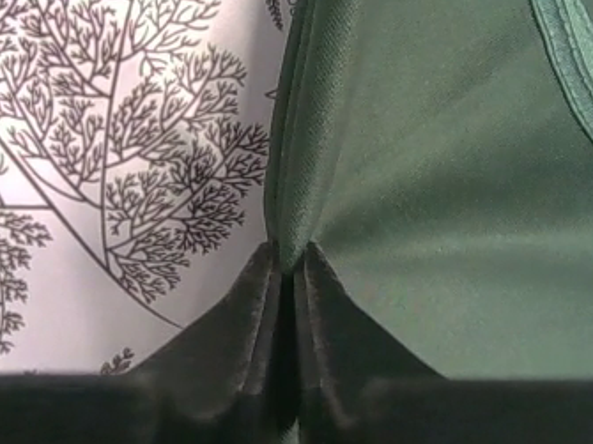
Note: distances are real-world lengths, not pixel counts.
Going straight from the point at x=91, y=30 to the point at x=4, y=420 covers 11.4 cm.
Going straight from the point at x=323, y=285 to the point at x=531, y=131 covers 8.0 cm.
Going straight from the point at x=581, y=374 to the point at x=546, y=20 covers 9.4 cm.
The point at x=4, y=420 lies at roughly 3.3 cm from the camera.
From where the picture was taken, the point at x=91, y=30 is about 13.4 cm away.
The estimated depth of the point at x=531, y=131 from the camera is 16.7 cm.
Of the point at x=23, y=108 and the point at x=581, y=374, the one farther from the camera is the point at x=581, y=374.
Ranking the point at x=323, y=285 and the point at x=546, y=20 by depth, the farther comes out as the point at x=546, y=20.
